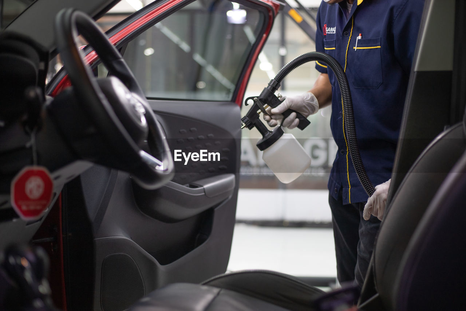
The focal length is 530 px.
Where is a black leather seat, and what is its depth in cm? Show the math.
Position in the image: (234, 294)
Opposite edges: (131, 308), (322, 291)
Size in pixels = sqrt((322 - 131)^2 + (308 - 291)^2) = 192 px
Actual size ≈ 46.5 cm
Distance from the camera = focal length * actual size / size in pixels = 530 * 46.5 / 192 = 128.4 cm
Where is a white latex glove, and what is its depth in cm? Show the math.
Position in the image: (294, 104)
Opposite edges: (266, 121), (317, 99)
Size in pixels = sqrt((317 - 266)^2 + (121 - 99)^2) = 56 px
Actual size ≈ 18.6 cm
Distance from the camera = focal length * actual size / size in pixels = 530 * 18.6 / 56 = 176.0 cm
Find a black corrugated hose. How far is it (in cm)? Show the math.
Position in the image: (346, 108)
Opposite edges: (306, 53), (374, 192)
Size in pixels = sqrt((374 - 306)^2 + (192 - 53)^2) = 155 px
Actual size ≈ 45.9 cm
Distance from the camera = focal length * actual size / size in pixels = 530 * 45.9 / 155 = 156.9 cm
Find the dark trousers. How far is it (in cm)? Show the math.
Position in the image: (352, 240)
Opposite edges: (340, 193), (359, 287)
Size in pixels = sqrt((359 - 340)^2 + (287 - 193)^2) = 96 px
Actual size ≈ 32.3 cm
Distance from the camera = focal length * actual size / size in pixels = 530 * 32.3 / 96 = 178.3 cm
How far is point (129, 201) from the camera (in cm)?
174.6
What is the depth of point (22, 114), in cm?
113.1
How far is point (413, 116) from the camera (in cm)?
124.4
